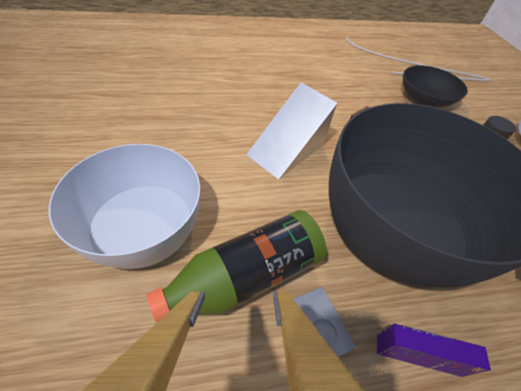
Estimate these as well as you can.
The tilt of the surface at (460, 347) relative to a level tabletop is 0 deg.
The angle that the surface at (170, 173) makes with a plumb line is 17 deg.
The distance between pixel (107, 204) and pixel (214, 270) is 0.181 metres.
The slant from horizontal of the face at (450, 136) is 86 deg.
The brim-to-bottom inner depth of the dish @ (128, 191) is 0.057 metres.
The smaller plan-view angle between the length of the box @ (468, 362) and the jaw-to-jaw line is 14 deg.
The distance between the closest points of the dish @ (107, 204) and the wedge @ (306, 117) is 0.108 metres.
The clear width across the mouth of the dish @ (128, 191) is 0.137 metres.
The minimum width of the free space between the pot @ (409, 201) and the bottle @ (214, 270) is 0.026 metres.
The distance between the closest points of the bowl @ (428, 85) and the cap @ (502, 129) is 0.053 metres.
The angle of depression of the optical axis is 51 deg.
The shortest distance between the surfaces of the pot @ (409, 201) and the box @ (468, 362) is 0.042 metres.
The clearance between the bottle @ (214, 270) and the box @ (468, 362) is 0.081 metres.
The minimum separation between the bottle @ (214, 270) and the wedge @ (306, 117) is 0.083 metres.
